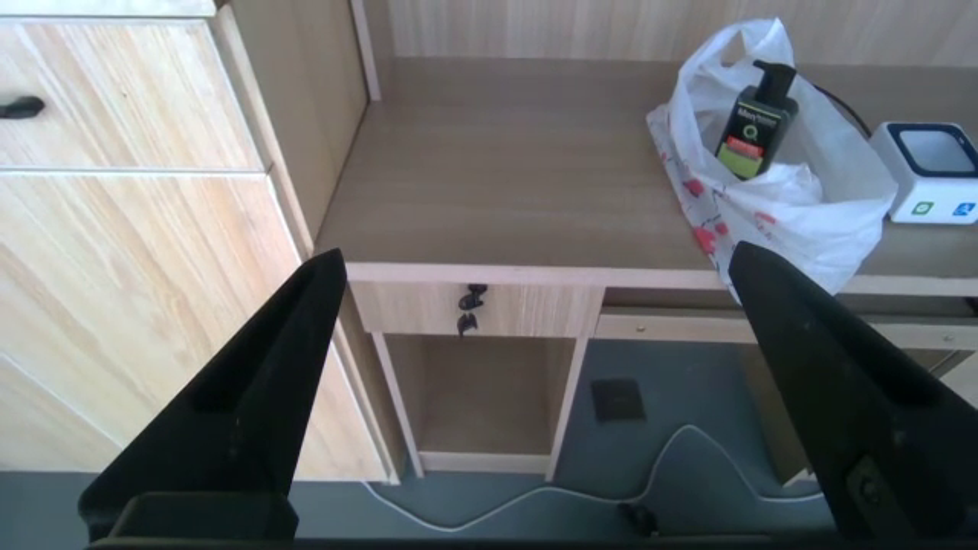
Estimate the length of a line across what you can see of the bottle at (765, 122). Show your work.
True size: about 5.8 cm
Edge pixels: (734, 107), (785, 132)
Apparent size = sqrt((785 - 734)^2 + (132 - 107)^2) = 57 px
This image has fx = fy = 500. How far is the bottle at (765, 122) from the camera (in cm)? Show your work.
Distance from the camera = focal length * true size / apparent size = 500 * 5.8 / 57 = 50.9 cm
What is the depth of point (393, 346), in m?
0.681
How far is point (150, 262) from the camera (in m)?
0.486
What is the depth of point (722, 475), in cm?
98.1
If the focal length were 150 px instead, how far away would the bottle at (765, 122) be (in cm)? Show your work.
Distance from the camera = focal length * true size / apparent size = 150 * 5.8 / 57 = 15.3 cm
